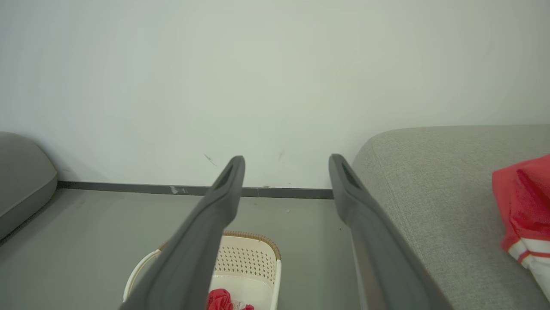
### What is the true 3D distance from pixel (260, 81) to pixel (272, 147)?
About 21.0 centimeters

### Based on this photo, what's the distance between pixel (171, 108) and pixel (291, 230)?
About 53.9 centimeters

### depth of pixel (291, 230)
About 67.8 centimeters

